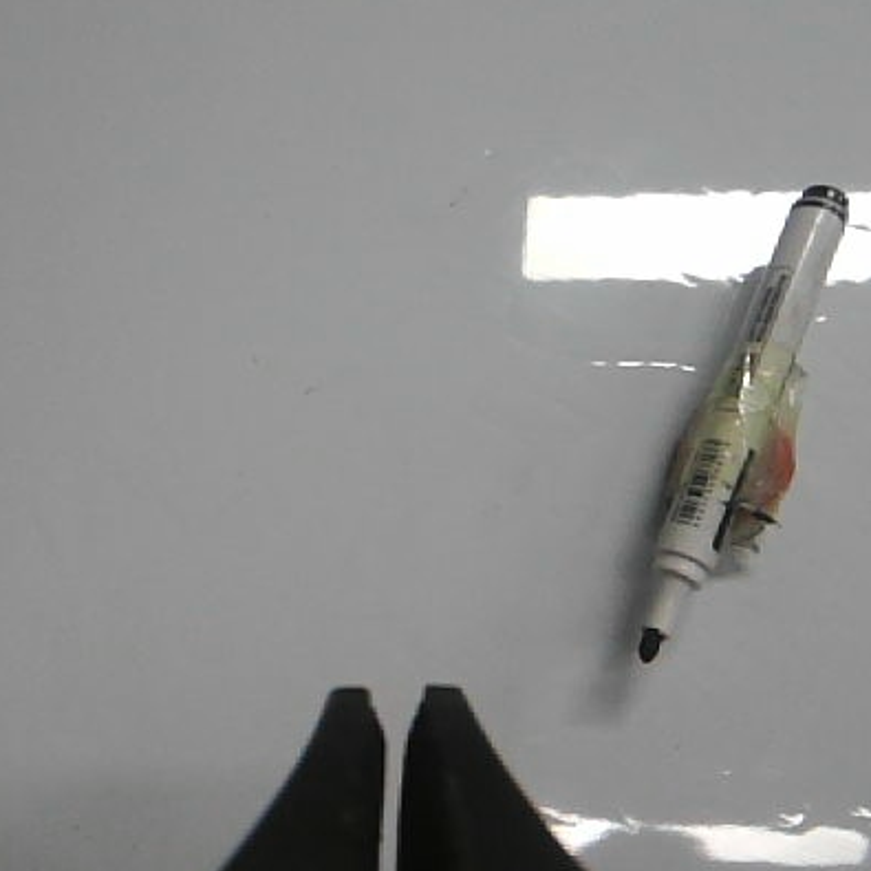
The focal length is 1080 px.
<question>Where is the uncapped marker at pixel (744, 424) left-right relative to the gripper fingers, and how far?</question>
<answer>9 cm right or so.</answer>
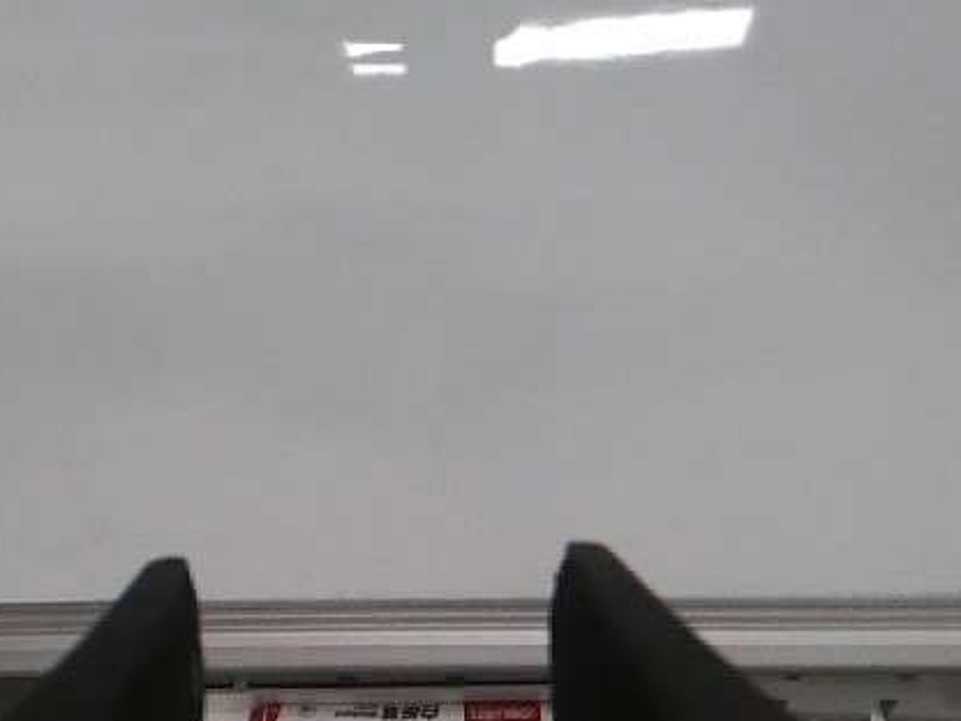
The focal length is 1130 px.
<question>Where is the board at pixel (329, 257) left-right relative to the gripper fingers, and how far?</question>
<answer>1 cm left or so.</answer>
